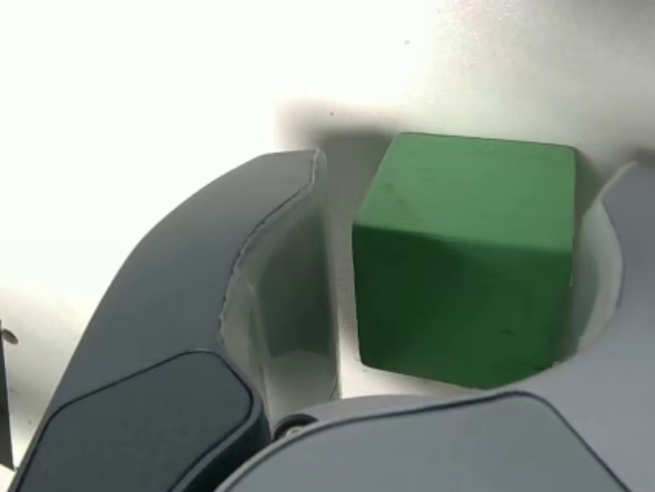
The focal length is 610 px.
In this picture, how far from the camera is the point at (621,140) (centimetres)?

The camera is 13 centimetres from the point at (621,140).

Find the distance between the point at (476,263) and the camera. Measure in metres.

About 0.11 metres from the camera.

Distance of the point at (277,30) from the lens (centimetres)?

Roughly 14 centimetres.

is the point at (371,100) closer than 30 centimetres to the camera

Yes

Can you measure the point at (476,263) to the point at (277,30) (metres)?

That's roughly 0.07 metres.

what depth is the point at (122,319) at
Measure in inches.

3 inches, roughly.

